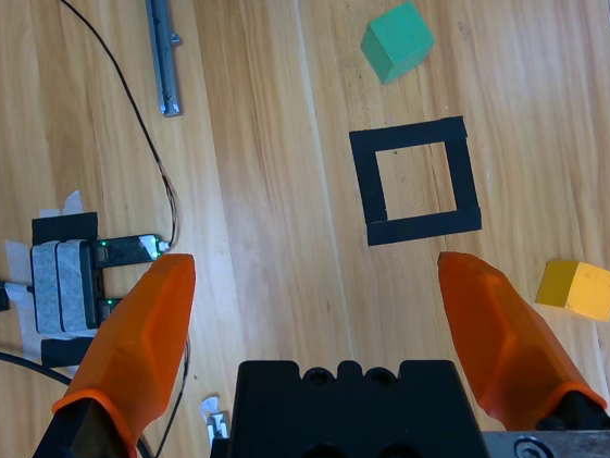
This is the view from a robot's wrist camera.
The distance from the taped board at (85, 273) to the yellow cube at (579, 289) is 0.40 meters.
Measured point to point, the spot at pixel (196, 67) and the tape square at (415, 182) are 0.22 meters apart.
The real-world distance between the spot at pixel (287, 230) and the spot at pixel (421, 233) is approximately 0.12 meters.
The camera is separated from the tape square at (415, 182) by 0.38 meters.
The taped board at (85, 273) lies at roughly 0.34 meters from the camera.
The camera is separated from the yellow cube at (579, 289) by 0.34 meters.
